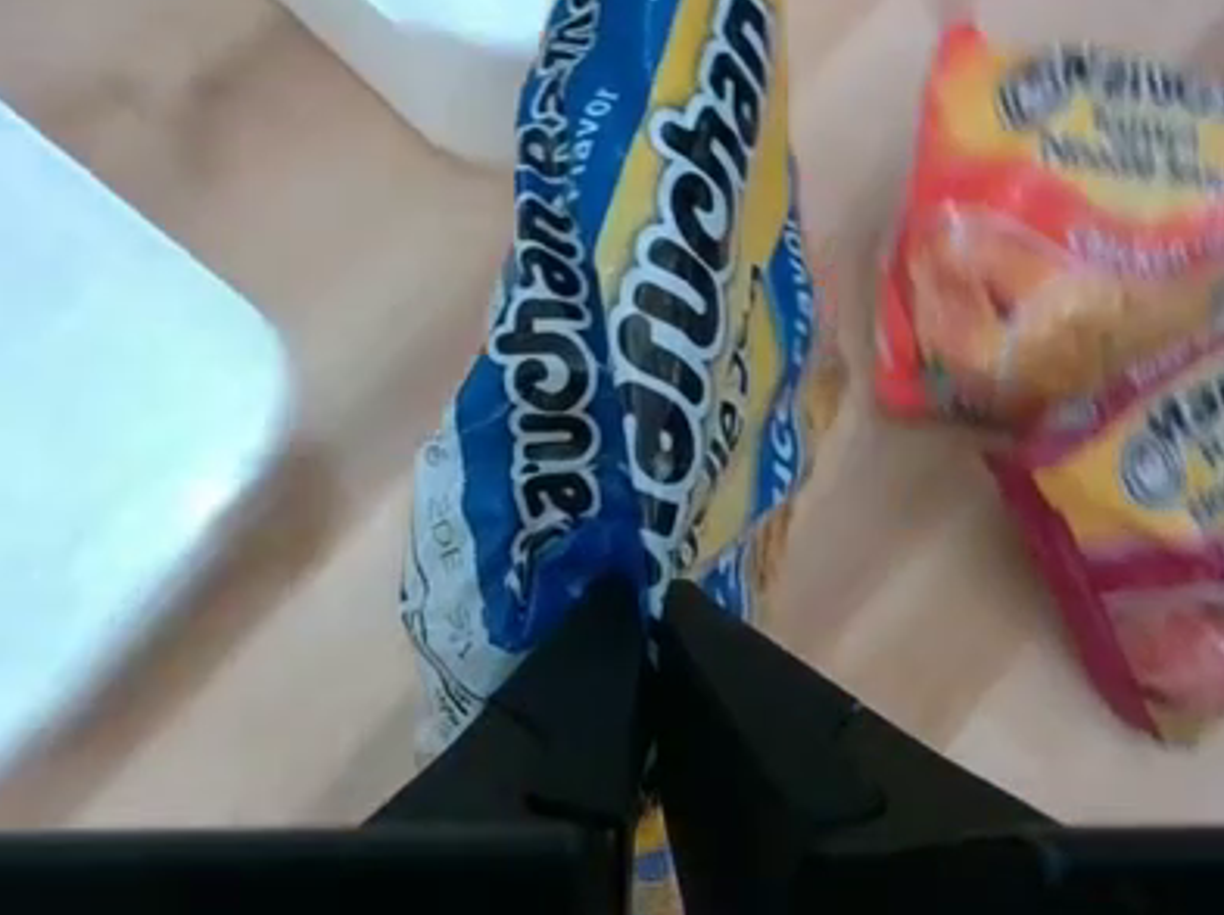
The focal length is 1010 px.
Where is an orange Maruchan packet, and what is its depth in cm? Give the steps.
Location: (1076, 259)
Endpoints: (1058, 398), (1116, 54)
Span in pixels = √((1116 − 1058)² + (398 − 54)²) = 349 px
Actual span ≈ 10.4 cm
Depth = focal length × actual span / span in pixels = 1010 × 10.4 / 349 = 30.1 cm
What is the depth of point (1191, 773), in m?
0.315
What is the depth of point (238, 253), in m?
0.305
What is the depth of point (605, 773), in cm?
6.4
